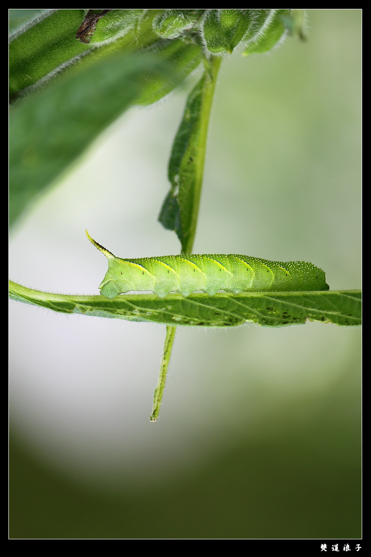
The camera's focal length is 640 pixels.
Tell me the distance between the camera and the drooping leaf at 210,306. Answer in a sentence.
The camera is separated from the drooping leaf at 210,306 by 0.161 m.
